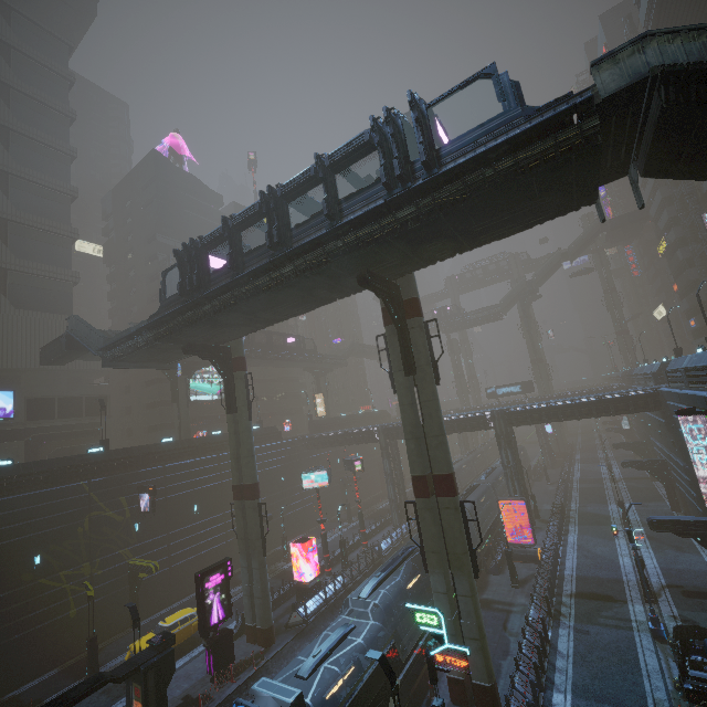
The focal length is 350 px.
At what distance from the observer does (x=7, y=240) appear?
39875 mm

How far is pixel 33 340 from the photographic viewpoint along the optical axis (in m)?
39.4

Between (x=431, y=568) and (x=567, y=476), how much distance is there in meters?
41.2

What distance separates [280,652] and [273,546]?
20264 mm

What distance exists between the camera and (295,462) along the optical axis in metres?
47.4

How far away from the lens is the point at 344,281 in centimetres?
1748

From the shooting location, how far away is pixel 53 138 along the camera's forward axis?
45812 millimetres

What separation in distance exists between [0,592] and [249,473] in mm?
17633

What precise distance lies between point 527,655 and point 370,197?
22.9 m

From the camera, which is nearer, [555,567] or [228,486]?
[555,567]

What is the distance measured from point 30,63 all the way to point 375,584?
71.5 meters

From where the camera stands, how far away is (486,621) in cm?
2189

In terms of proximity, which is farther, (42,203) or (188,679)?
(42,203)

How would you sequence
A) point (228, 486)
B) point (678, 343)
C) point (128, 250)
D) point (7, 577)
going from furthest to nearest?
point (678, 343) → point (128, 250) → point (228, 486) → point (7, 577)

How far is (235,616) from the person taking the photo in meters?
25.7

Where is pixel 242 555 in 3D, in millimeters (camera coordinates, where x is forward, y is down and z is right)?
(24391, 13910, -7660)

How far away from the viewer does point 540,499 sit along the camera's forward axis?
43844 mm

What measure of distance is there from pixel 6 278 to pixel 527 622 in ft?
186

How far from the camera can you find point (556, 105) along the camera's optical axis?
10453mm

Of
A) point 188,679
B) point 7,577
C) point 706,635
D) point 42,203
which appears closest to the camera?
point 706,635

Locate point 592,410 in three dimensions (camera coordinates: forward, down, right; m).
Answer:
(31.14, 5.01, 21.07)

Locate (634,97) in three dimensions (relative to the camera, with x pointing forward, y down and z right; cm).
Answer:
(1001, -724, 796)

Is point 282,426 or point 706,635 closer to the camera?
point 706,635
